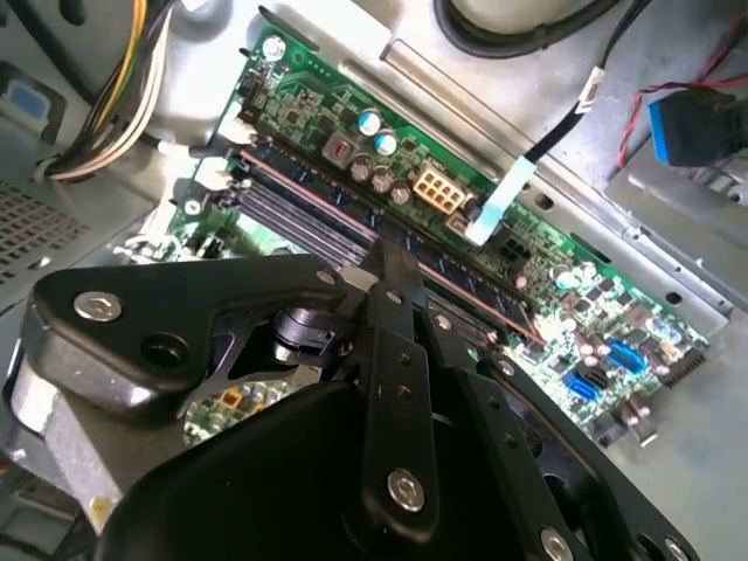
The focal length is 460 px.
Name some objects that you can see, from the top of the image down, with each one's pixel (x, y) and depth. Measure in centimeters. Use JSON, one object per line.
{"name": "black cable", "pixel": [459, 30], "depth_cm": 17.1}
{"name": "black cable", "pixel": [53, 53], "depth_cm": 17.8}
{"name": "black cable", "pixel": [574, 117], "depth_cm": 17.7}
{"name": "black and blue connector", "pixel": [694, 126], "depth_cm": 14.1}
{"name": "green computer motherboard", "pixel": [583, 332], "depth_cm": 22.0}

